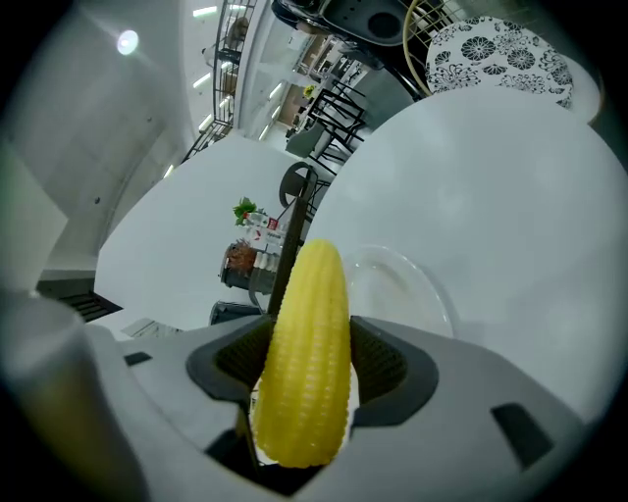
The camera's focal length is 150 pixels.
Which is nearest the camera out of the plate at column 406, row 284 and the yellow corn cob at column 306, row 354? Of the plate at column 406, row 284 and the yellow corn cob at column 306, row 354, the one in front from the camera's view is the yellow corn cob.
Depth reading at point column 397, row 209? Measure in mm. From the viewpoint of this photo, point column 397, row 209 is 166 mm away.
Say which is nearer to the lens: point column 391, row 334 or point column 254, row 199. The nearer to the camera, of point column 391, row 334 and point column 254, row 199, is point column 391, row 334.
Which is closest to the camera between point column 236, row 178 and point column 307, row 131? Between point column 236, row 178 and point column 307, row 131, the lens is nearest to point column 307, row 131.
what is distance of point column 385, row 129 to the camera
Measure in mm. The camera sees point column 385, row 129 at a depth of 219 mm.
